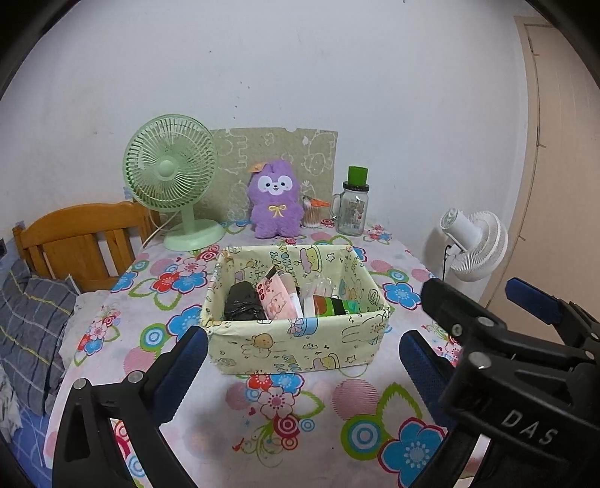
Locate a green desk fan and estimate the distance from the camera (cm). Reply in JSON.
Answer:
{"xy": [171, 180], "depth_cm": 39.0}

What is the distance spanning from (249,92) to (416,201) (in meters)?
0.676

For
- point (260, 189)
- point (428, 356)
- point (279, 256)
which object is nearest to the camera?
point (428, 356)

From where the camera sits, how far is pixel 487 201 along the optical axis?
82.0cm

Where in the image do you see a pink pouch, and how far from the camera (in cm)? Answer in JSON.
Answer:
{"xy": [274, 300], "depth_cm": 27.5}

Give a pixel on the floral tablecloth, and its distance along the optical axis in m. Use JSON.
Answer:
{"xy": [285, 413], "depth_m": 0.215}

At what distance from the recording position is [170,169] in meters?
0.374

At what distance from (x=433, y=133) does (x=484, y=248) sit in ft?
1.458

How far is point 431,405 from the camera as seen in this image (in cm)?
6.9

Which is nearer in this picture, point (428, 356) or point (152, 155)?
point (428, 356)

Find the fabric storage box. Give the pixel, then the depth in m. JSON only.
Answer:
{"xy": [300, 349], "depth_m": 0.228}

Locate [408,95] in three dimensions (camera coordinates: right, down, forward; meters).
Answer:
(0.354, -0.556, 0.559)

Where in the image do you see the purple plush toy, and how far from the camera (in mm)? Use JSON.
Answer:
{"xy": [276, 201], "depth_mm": 566}

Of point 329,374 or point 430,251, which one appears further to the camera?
point 430,251

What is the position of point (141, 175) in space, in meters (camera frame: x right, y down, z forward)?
(-0.333, -0.179, 0.369)

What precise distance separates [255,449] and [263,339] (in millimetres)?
123

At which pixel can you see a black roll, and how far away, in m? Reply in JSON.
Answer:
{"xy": [244, 304], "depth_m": 0.269}

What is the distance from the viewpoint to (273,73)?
0.483m

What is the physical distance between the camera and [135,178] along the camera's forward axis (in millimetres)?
369

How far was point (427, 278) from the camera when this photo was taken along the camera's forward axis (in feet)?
1.506

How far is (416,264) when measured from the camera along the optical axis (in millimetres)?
513

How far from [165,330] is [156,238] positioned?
15.13 inches

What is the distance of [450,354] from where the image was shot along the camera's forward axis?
0.916 feet
